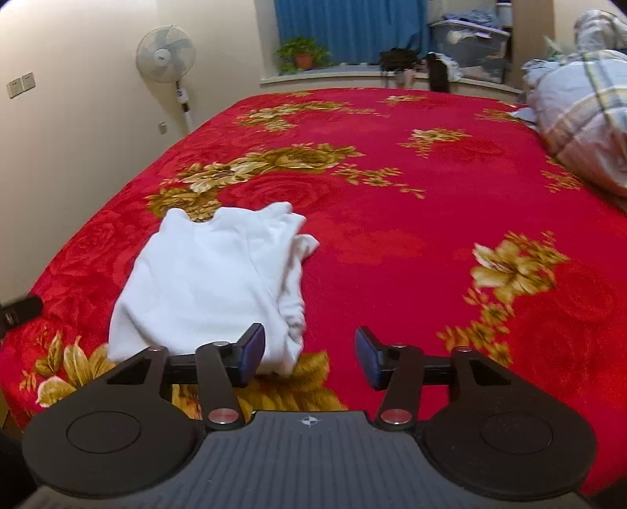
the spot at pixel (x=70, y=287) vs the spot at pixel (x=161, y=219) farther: The spot at pixel (x=161, y=219).
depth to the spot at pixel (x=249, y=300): 11.7 in.
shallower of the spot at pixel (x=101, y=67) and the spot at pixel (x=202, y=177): The spot at pixel (x=202, y=177).
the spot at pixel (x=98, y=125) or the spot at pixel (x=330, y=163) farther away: The spot at pixel (x=98, y=125).
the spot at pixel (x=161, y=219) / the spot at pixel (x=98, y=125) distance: 58.9 in.
